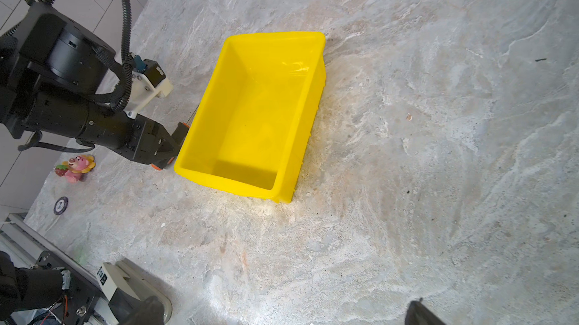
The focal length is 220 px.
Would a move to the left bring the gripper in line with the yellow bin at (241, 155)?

yes

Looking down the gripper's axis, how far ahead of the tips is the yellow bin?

316 mm

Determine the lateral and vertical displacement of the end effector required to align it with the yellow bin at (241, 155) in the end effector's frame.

89 mm to the left, then 56 mm down

